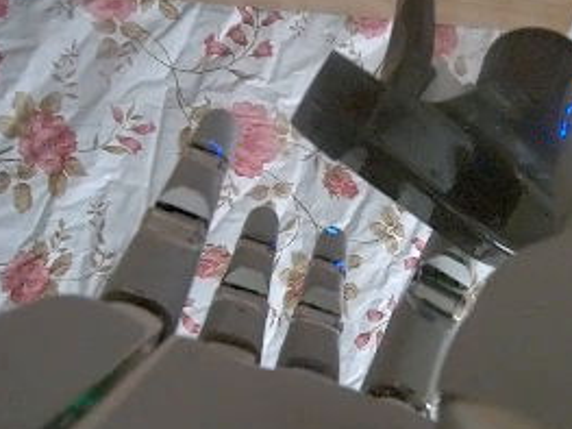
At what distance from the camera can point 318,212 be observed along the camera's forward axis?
56.2 centimetres

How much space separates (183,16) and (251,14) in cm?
7.2

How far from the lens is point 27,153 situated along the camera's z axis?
0.55 metres

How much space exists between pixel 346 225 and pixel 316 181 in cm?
5.8

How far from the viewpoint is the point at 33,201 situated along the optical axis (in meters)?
0.54

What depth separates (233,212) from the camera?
55.3 cm

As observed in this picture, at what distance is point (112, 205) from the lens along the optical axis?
544mm

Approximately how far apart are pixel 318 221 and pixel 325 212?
0.48 inches

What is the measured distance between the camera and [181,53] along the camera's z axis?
1.874 feet

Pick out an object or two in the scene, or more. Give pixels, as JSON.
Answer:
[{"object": "cap", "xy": [420, 123]}]

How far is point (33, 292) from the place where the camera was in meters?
0.53

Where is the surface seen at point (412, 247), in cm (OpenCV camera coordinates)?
(15.1, 3.6, 55.4)

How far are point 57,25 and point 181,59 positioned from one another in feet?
0.40

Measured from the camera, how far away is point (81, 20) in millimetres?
564

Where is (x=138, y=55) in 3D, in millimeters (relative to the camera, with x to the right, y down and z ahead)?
(-151, -154, 567)
